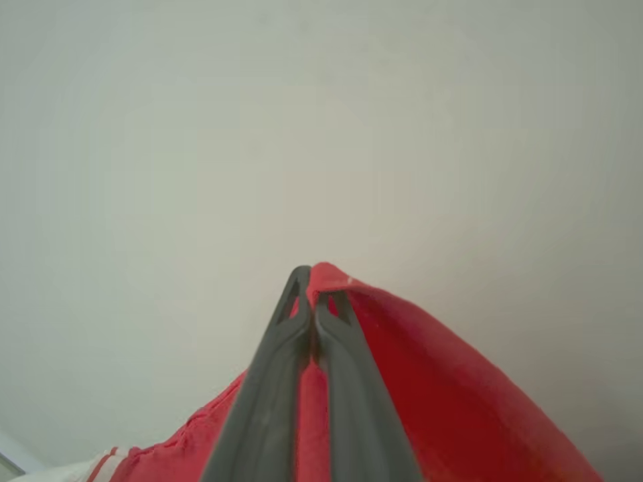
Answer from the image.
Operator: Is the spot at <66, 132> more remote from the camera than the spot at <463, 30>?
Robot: yes
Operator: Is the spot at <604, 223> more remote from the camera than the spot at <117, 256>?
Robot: no
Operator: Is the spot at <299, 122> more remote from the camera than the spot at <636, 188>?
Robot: yes
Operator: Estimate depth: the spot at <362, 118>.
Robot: It's about 28.5 cm away.
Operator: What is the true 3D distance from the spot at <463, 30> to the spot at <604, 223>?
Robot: About 17.7 cm, straight-line.
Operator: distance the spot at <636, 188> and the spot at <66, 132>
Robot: Best guess: 57.7 cm.
